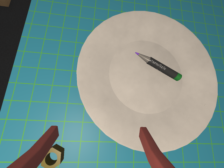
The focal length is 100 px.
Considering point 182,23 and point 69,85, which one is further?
point 182,23

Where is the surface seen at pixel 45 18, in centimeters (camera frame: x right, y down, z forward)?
(-13.4, -13.3, 19.7)

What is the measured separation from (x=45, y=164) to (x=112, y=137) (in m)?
0.099

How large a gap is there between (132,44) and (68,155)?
0.228 m

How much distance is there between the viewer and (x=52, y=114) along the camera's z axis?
16.3 centimetres

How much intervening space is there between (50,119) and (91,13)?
0.222 m

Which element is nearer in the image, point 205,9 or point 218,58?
point 218,58

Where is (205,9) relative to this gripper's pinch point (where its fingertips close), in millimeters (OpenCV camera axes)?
(254, -246, 134)

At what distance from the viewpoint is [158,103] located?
0.595 ft

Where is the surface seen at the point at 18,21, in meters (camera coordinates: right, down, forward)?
(-1.013, -0.682, 1.062)

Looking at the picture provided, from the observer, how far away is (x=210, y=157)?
0.176 m

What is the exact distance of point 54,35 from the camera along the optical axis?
0.191 metres

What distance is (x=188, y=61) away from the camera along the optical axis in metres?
0.200

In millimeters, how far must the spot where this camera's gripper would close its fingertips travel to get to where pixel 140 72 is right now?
129

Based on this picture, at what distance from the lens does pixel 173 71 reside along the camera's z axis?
0.183 m

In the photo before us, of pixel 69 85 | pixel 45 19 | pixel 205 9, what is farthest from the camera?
pixel 205 9

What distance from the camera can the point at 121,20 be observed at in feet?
0.630

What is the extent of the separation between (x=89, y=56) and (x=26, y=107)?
0.134 metres

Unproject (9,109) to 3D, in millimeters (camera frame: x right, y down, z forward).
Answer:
(-166, 40, 158)

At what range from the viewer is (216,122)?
19.0 centimetres

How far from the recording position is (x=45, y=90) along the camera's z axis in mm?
169

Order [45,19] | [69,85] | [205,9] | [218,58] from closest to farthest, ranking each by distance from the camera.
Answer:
1. [69,85]
2. [45,19]
3. [218,58]
4. [205,9]

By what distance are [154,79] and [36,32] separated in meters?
0.247

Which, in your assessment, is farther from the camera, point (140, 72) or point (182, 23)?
point (182, 23)

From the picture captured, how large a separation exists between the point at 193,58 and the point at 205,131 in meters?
0.141

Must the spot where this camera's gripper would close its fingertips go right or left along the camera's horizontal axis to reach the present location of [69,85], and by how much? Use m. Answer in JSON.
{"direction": "left", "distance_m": 0.061}
